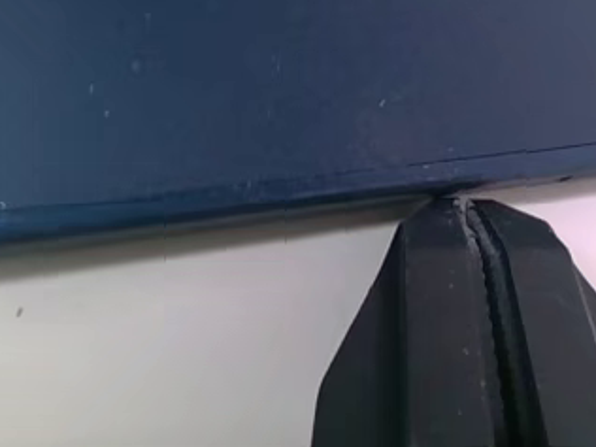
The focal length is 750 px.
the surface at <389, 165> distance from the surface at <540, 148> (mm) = 23
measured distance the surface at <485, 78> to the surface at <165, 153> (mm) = 44
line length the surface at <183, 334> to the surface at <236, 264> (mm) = 10
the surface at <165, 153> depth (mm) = 88
